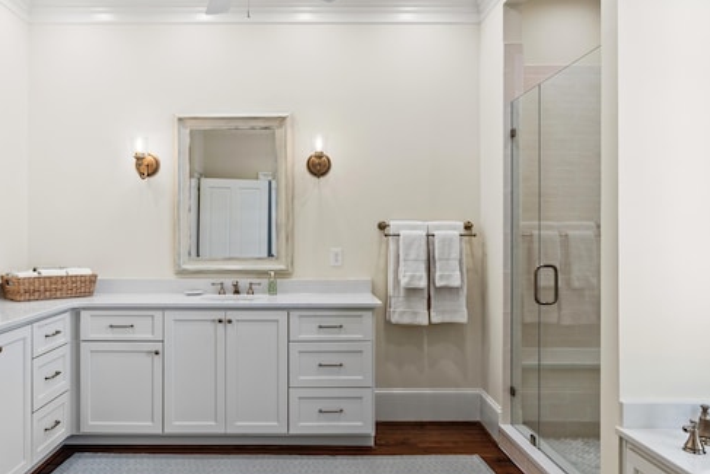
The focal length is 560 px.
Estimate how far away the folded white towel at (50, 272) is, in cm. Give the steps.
Opposite edges: (34, 272), (66, 271)
Actual span ≈ 19.2 cm
Span in pixels = √((66 − 34)² + (272 − 271)²) = 32 px
Distance = focal length × actual span / span in pixels = 560 × 19.2 / 32 = 336.0 cm
